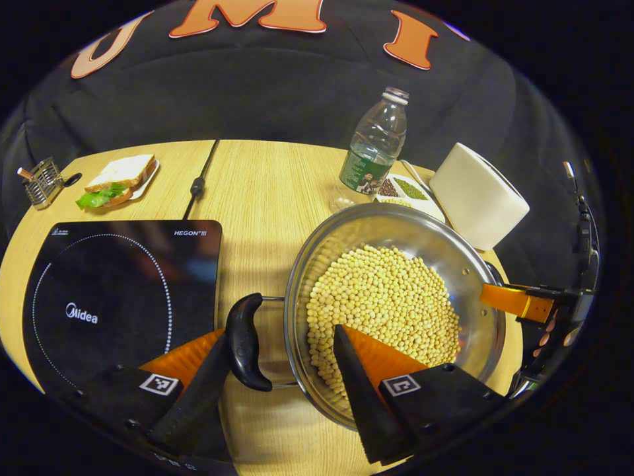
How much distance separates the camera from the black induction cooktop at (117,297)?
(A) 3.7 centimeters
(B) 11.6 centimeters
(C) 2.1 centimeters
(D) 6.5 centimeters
(B) 11.6 centimeters
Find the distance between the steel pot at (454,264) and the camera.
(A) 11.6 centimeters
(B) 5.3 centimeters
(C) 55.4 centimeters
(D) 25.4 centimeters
(D) 25.4 centimeters
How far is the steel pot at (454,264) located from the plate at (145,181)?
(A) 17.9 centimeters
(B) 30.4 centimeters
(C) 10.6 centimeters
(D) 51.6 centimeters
(D) 51.6 centimeters
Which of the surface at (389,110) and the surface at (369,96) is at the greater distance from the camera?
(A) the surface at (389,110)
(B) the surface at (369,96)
(B) the surface at (369,96)
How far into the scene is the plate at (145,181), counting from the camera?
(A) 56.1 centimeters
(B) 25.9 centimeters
(B) 25.9 centimeters
